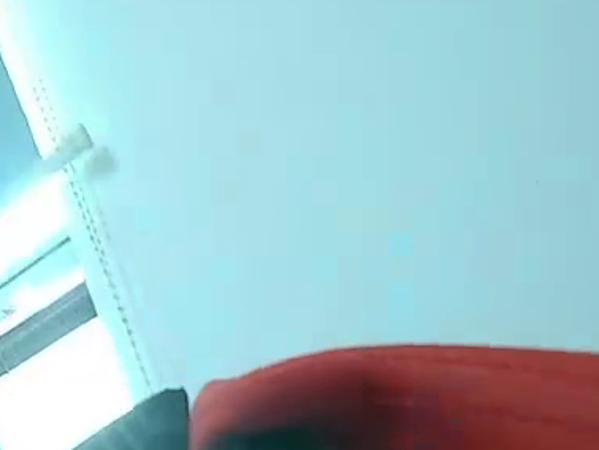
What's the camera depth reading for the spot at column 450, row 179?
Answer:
Somewhere near 67.4 cm.
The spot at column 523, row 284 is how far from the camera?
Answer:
It's about 63.6 cm away.
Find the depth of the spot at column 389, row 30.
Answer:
It's roughly 71.1 cm from the lens.
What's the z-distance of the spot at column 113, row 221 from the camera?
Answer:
Roughly 78.0 cm.
